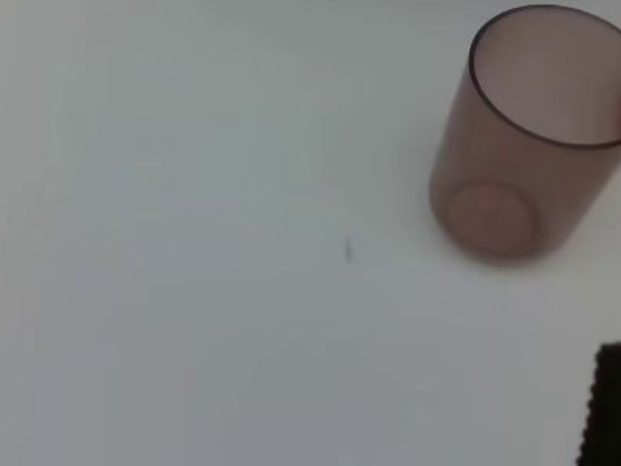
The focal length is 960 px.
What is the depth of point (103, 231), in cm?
43.8
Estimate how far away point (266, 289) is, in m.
0.42
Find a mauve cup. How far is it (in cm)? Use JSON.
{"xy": [558, 92], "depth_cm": 41.2}
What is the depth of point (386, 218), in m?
0.45
